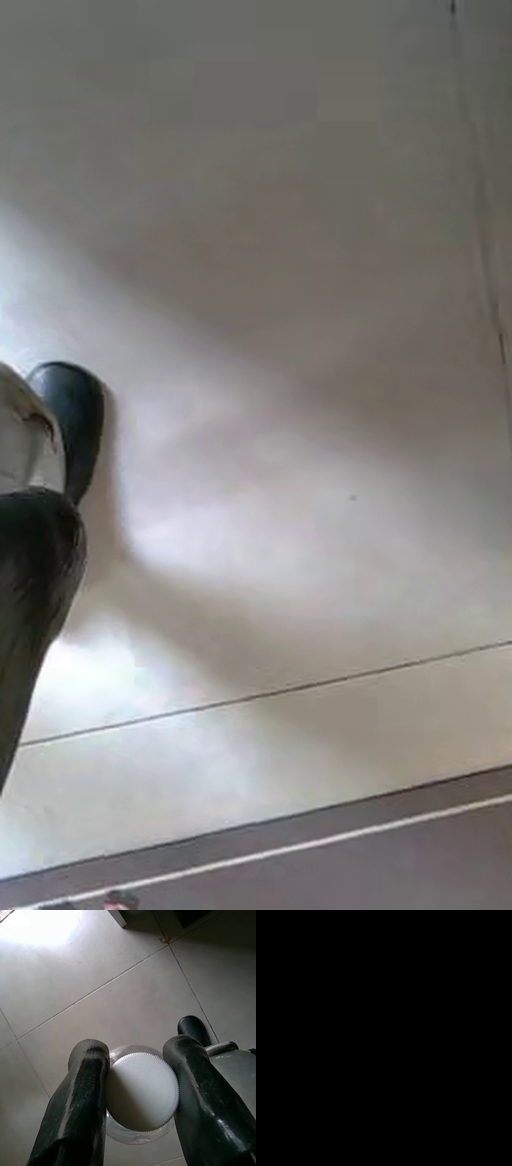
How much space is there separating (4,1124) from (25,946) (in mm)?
691

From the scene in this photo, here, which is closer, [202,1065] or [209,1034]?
[202,1065]

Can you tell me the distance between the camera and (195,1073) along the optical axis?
69 millimetres

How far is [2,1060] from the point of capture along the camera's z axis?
78.4cm

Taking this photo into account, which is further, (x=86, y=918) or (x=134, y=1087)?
(x=86, y=918)

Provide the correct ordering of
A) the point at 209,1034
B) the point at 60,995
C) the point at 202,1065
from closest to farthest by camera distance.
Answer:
1. the point at 202,1065
2. the point at 209,1034
3. the point at 60,995

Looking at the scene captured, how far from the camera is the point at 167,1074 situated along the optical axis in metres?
0.077

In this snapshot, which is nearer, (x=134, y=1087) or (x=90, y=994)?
(x=134, y=1087)

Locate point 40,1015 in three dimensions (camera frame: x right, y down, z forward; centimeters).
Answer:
(-29.3, -7.4, 70.8)

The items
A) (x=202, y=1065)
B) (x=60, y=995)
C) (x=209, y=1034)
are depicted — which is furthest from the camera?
(x=60, y=995)

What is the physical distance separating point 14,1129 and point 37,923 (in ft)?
2.522

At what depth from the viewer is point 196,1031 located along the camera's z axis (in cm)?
57.7

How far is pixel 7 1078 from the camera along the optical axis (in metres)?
0.797

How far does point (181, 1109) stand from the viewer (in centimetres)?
7.6

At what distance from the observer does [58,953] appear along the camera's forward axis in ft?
2.145

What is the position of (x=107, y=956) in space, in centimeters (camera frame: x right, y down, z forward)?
(-6.1, -23.9, 62.5)

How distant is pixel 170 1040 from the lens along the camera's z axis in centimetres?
9.4

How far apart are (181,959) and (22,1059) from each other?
2.057ft

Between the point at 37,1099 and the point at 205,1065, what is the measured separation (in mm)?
827

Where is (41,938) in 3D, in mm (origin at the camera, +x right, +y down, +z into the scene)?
(-271, -310, 656)

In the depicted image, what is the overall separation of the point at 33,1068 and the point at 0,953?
0.406m

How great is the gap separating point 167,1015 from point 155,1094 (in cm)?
55.5

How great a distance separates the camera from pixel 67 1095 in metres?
0.060
